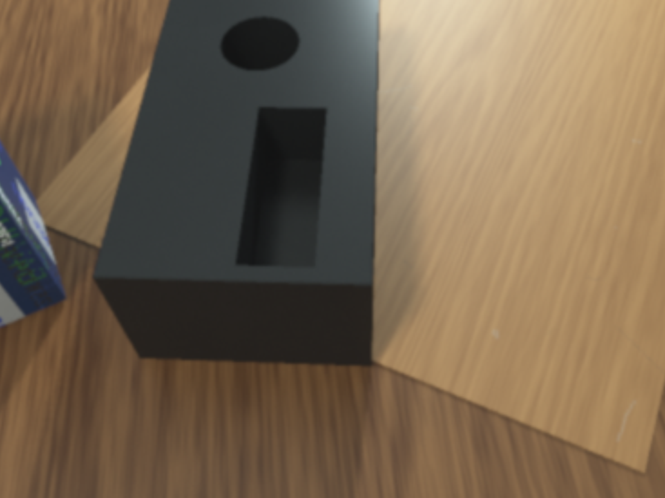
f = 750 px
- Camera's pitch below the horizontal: 58°
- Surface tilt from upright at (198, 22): 90°
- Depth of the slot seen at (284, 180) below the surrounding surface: 30 mm
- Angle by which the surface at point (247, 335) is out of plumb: 0°
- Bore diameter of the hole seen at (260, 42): 31 mm
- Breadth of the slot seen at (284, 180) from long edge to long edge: 25 mm
